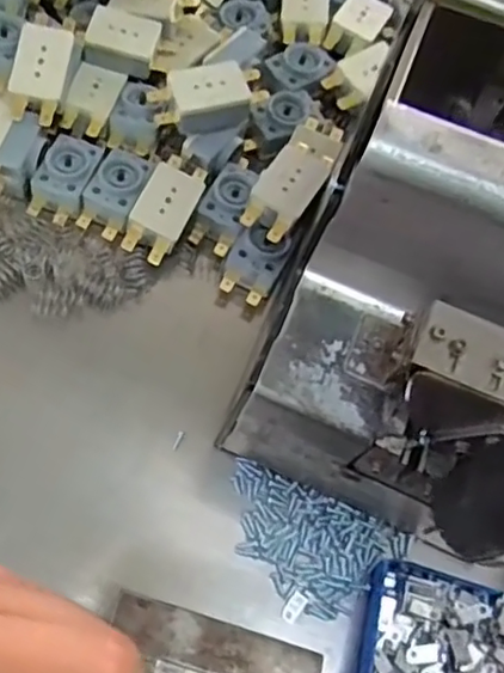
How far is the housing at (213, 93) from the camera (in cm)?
35.1
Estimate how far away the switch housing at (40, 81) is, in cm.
35.1
